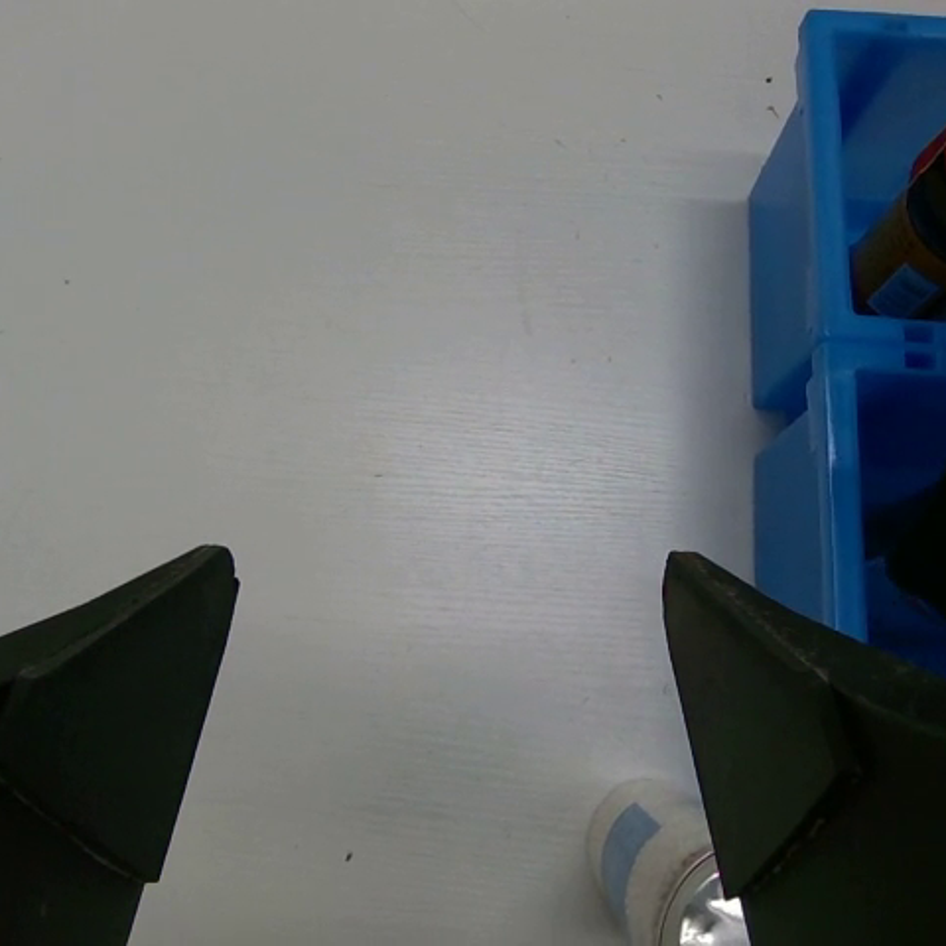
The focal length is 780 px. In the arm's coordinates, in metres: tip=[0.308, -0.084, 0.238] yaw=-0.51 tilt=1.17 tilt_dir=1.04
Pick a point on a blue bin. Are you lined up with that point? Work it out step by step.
Blue bin: pixel (883, 79)
Going straight down, the gripper lands at: (445, 651)
Offset right in the image: about 0.194 m
Offset up in the image: about 0.243 m
Image right, in the arm's axes = (cos(yaw), sin(yaw)) = (cos(-0.51), sin(-0.51)) = (0.873, -0.488)
Image up, in the arm's axes = (-sin(yaw), cos(yaw)) = (0.488, 0.873)
Move = offset right * image right + offset up * image up = 0.194 * (0.873, -0.488) + 0.243 * (0.488, 0.873) = (0.288, 0.117) m
Goal = tip + move = (0.308, -0.084) + (0.288, 0.117) = (0.596, 0.033) m
Length of the move = sqrt(0.288^2 + 0.117^2) = 0.311 m
Lined up (within 0.02 m)? 0.311 >= 0.02, so no
